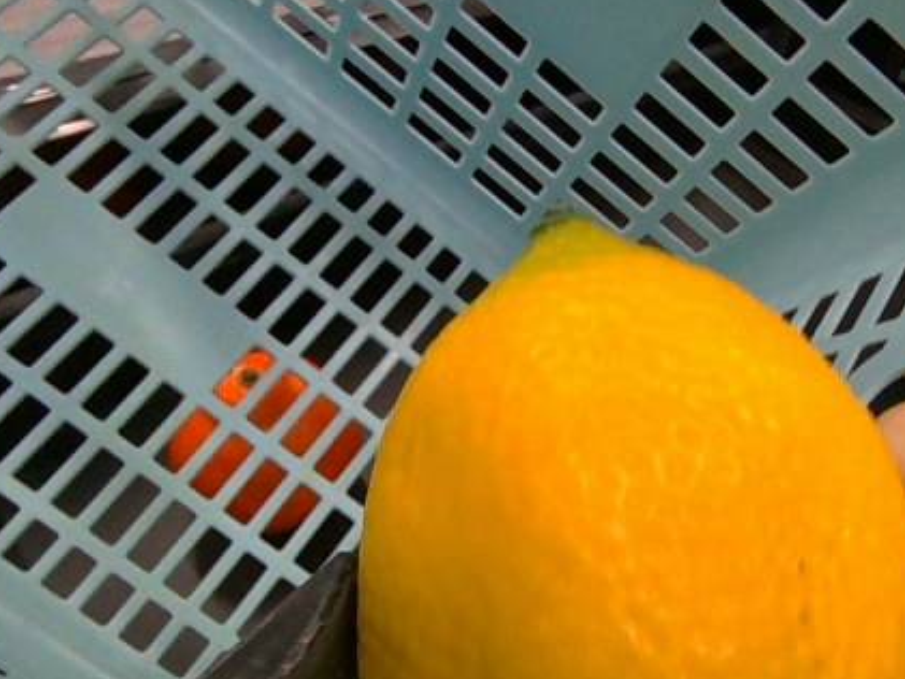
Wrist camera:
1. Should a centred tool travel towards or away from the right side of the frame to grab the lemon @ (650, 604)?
towards
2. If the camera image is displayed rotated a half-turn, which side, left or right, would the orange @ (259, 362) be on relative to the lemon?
right
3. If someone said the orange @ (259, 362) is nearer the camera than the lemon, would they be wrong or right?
wrong
